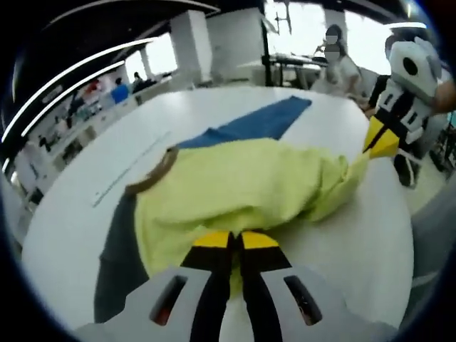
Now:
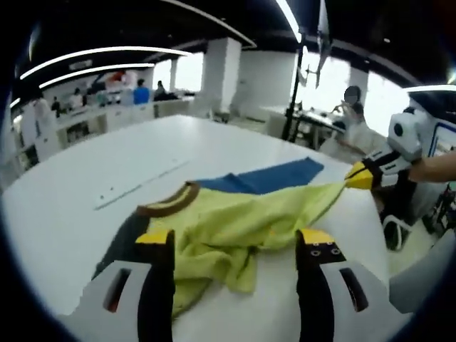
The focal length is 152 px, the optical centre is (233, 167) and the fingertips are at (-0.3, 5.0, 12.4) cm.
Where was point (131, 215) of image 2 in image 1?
[121, 198]
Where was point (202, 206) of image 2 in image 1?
[182, 167]
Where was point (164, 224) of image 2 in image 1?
[150, 196]
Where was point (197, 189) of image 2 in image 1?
[175, 153]
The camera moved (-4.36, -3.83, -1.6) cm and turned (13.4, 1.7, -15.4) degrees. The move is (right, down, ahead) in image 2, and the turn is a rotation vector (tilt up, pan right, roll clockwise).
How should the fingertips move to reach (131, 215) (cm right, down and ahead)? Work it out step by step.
Match in image 1: (121, 198)
Lens distortion: too large to triangulate
Depth ≈ 21.2 cm
Right of the camera ≈ -18.1 cm
Down from the camera ≈ 8.4 cm
Offset = (right, down, depth) - fingertips = (-18.1, 8.4, 21.2) - (-0.3, 5.0, 12.4) = (-17.8, 3.4, 8.8) cm
Between the fingers? no
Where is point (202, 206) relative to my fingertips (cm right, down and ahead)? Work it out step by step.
Match in image 1: (182, 167)
Lens distortion: small
With the camera's turn undone = (182, 167) rotated by (-13.4, -1.7, 15.4) degrees = (173, 188)
Disparity in x = 173 - 202 = -29 px
Pixels from centre = 173 - 233 = -60 px
Depth = (focal length * move right - pixels from centre * move ahead) / disparity = (152 * (-4.36) - (-60) * (-1.6)) / (-29) = (-662.72 - 96) / (-29) = -758.72 / (-29) = 26.2 cm
Right of the camera ≈ -5.6 cm
Down from the camera ≈ 6.9 cm
Offset = (right, down, depth) - fingertips = (-5.6, 6.9, 26.2) - (-0.3, 5.0, 12.4) = (-5.3, 1.9, 13.8) cm
Between the fingers? no
